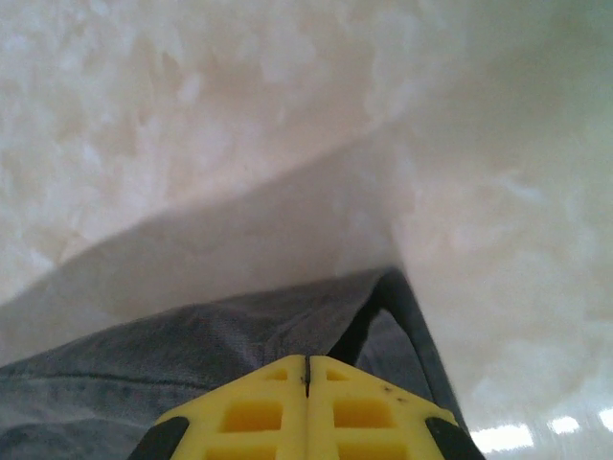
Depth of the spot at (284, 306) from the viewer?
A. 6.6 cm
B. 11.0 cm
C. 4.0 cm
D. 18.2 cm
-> D. 18.2 cm
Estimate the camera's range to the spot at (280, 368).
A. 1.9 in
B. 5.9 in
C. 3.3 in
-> C. 3.3 in
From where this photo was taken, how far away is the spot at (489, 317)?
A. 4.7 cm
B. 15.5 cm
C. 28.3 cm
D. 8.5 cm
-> B. 15.5 cm
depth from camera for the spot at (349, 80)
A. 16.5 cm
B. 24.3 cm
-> A. 16.5 cm
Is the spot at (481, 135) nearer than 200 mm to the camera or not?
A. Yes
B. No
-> A. Yes
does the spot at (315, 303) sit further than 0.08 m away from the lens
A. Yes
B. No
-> A. Yes
